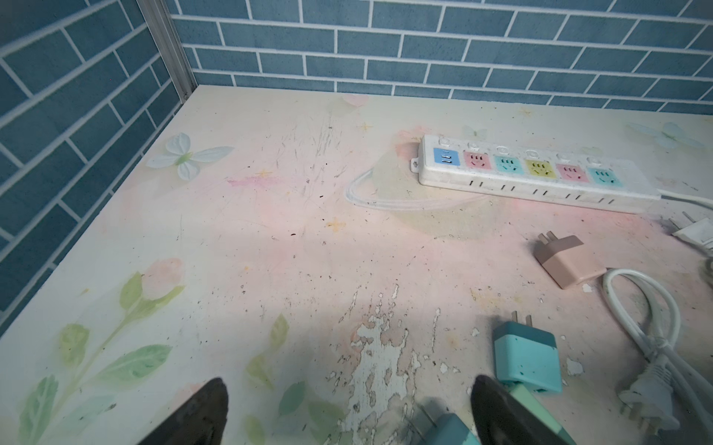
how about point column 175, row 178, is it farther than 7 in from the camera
Yes.
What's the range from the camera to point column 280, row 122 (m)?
Close to 0.430 m.
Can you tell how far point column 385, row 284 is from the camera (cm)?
Approximately 26.1 cm.
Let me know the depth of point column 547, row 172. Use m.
That's 0.330 m.
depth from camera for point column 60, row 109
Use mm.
313 mm, roughly.
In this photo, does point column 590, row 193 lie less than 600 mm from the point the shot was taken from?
Yes.
